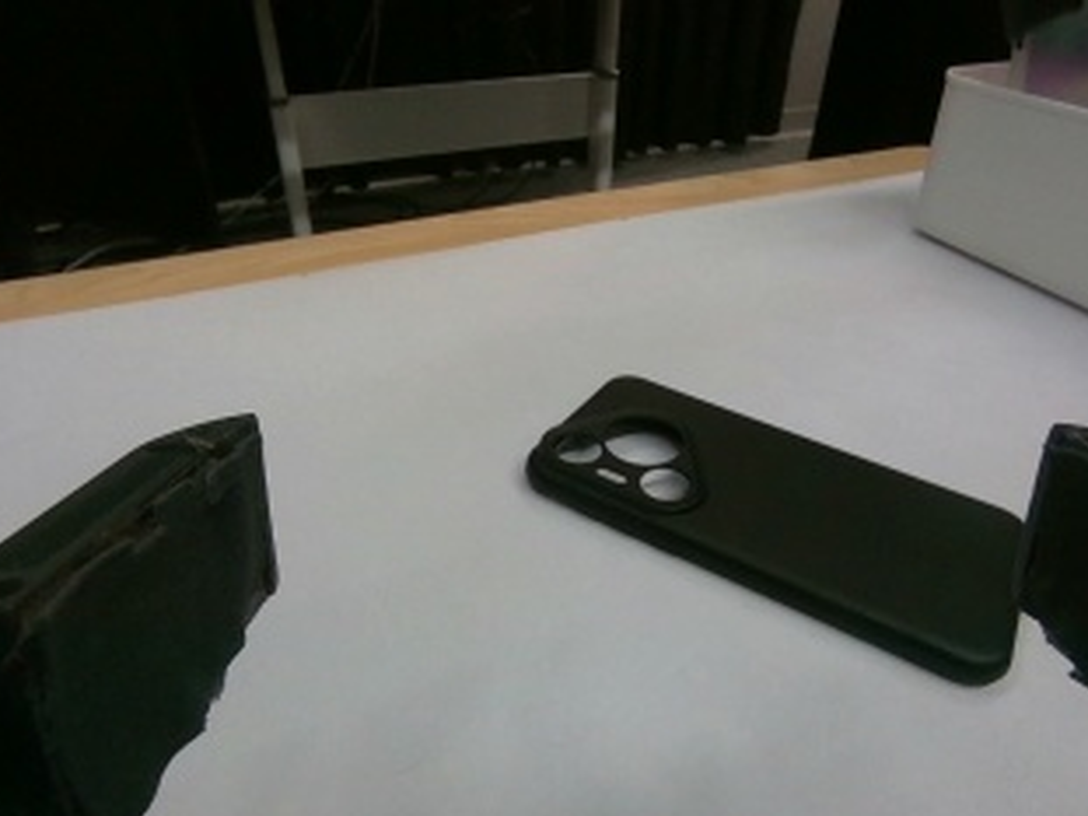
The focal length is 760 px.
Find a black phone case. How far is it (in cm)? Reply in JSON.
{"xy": [823, 530], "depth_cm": 25.0}
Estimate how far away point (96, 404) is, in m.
0.305
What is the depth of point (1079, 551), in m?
0.084
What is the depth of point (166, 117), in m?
1.454
